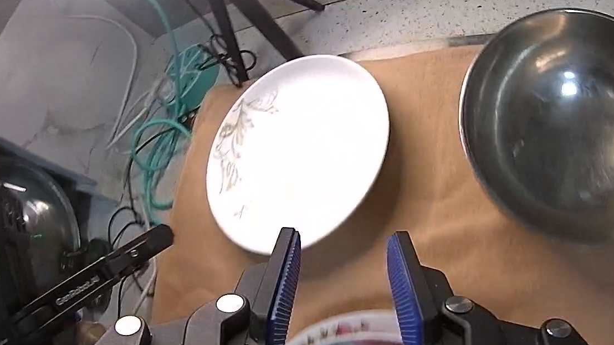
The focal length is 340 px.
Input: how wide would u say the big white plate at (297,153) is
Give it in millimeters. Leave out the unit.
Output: 176
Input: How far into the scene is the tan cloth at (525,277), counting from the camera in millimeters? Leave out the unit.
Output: 183
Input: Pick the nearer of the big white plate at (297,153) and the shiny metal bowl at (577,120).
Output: shiny metal bowl
